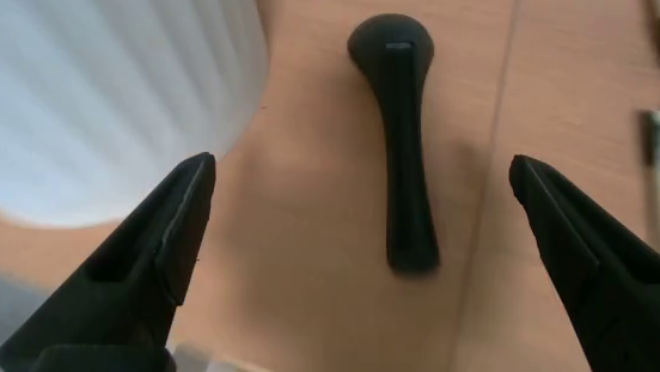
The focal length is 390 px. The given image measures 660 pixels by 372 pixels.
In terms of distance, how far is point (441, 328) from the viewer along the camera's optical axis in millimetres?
150

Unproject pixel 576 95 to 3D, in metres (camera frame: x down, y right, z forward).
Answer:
(-0.048, 0.129, 0.200)

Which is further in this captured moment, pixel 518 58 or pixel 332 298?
pixel 518 58

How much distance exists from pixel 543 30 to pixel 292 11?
0.150 metres

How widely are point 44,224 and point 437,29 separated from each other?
22.5cm

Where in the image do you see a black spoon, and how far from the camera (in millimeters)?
(401, 151), 179 millimeters

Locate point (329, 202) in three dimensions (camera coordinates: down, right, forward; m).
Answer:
(0.007, 0.000, 0.175)

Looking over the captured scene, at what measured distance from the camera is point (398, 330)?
0.150 meters

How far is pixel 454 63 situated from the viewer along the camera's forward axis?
0.699 ft

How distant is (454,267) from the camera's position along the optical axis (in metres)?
0.160

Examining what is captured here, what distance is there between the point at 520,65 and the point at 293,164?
0.138 meters

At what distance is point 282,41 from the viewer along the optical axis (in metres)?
0.224

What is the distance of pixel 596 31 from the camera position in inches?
8.75

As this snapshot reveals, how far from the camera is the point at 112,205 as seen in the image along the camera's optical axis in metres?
0.180

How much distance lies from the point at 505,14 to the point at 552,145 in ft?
0.313

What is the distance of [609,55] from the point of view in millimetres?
213

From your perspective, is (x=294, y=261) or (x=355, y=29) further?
(x=355, y=29)
